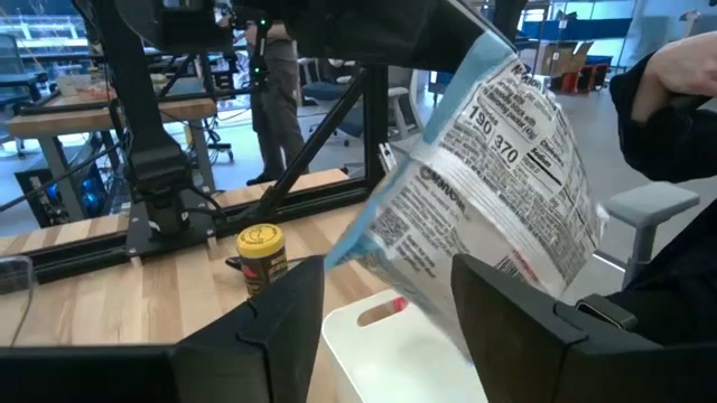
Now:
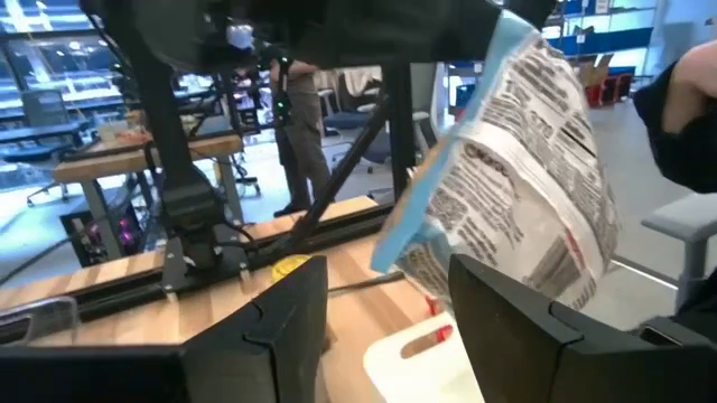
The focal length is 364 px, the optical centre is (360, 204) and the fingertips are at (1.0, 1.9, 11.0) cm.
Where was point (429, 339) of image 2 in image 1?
[386, 309]
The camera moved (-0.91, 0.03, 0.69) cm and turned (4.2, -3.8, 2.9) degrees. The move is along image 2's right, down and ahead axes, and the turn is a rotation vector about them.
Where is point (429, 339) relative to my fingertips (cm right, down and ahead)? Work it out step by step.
Match in image 1: (386, 309)
Lens distortion: small, but the shift is too small to rely on once the turn is undone
Depth by eye ~ 33.6 cm
Right of the camera = (x - centre x) * depth / focal length = (429 - 360) * 33.6 / 364 = 6.4 cm
Down from the camera = (y - centre y) * depth / focal length = (339 - 204) * 33.6 / 364 = 12.5 cm
Offset = (right, down, depth) - fingertips = (6.4, 12.5, 33.6) - (1.0, 1.9, 11.0) = (5.4, 10.6, 22.6) cm
If I closed now, would that point be between the fingertips? no
